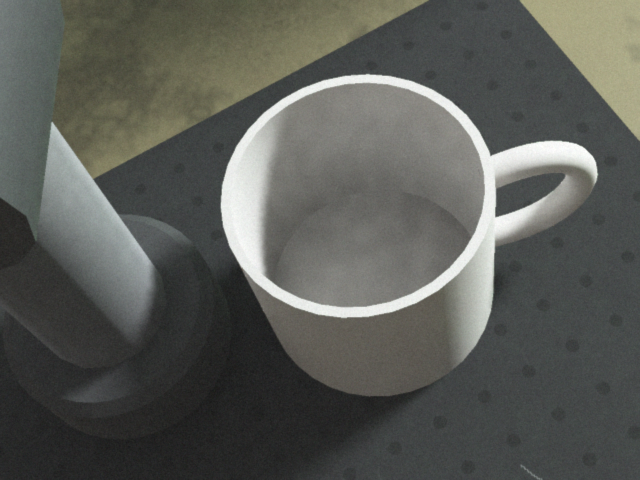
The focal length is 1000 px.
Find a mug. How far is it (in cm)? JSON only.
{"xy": [381, 227], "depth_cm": 37.5}
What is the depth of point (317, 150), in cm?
34.9
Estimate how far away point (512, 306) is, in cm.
35.8
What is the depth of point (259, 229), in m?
0.345
